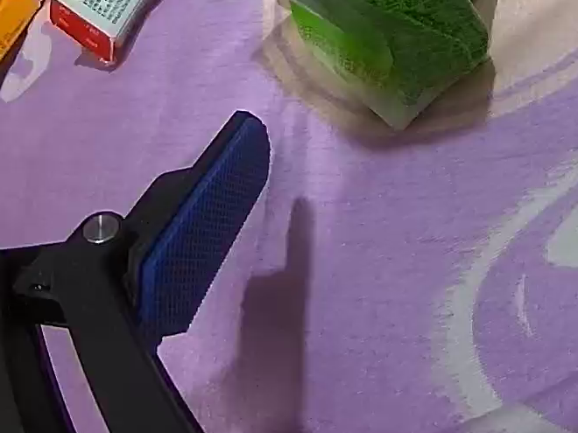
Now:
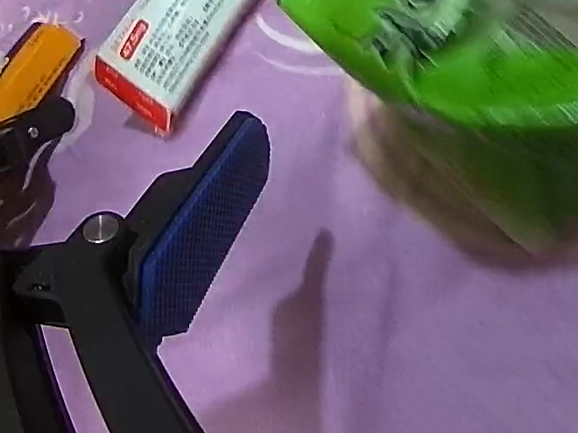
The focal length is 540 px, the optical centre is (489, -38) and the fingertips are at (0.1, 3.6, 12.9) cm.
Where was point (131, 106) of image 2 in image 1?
[81, 41]
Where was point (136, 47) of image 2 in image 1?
out of view
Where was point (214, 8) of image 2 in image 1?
out of view
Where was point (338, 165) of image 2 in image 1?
[246, 71]
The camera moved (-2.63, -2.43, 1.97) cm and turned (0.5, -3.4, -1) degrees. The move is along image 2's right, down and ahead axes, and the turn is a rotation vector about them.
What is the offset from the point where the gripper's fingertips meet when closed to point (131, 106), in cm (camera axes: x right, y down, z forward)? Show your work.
Match in image 1: (81, 41)
Lens distortion: too large to triangulate
Depth by eye ≈ 17.1 cm
Right of the camera ≈ -13.9 cm
Down from the camera ≈ 5.6 cm
Offset = (right, down, depth) − fingertips = (-13.9, 5.6, 17.1) − (0.1, 3.6, 12.9) = (-14.0, 2.0, 4.2) cm
Is that point where the fingertips would close? no
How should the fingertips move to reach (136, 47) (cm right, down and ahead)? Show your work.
Match in image 1: out of view, so can't triangulate
Depth by eye ≈ 17.4 cm
Right of the camera ≈ -13.6 cm
Down from the camera ≈ 3.3 cm
Offset = (right, down, depth) − fingertips = (-13.6, 3.3, 17.4) − (0.1, 3.6, 12.9) = (-13.7, -0.3, 4.5) cm
Is that point where the fingertips would close? no
